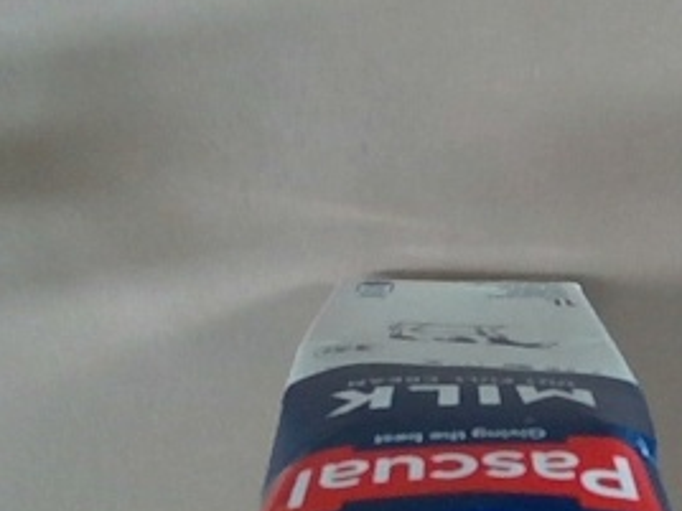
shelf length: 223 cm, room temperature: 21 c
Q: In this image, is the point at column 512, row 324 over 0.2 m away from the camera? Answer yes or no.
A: yes
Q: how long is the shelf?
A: 223 cm
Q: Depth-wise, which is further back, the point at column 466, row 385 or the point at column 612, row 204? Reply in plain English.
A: Of the pair the point at column 466, row 385 and the point at column 612, row 204, the one farther out is the point at column 612, row 204.
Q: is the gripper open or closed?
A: can't tell, the gripper isn't visible in the photo.
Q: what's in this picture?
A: a pascual milk carton, seen upside down at the bottom of the frame, against a plain greyish-beige surface.
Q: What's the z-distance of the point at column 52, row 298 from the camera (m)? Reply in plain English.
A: From where the picture was taken, the point at column 52, row 298 is about 0.341 m away.
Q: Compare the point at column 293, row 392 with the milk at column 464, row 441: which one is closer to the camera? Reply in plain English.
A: Of the point at column 293, row 392 and the milk at column 464, row 441, the shallower in depth is the milk at column 464, row 441.
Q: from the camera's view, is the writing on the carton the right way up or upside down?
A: the writing is upside down.
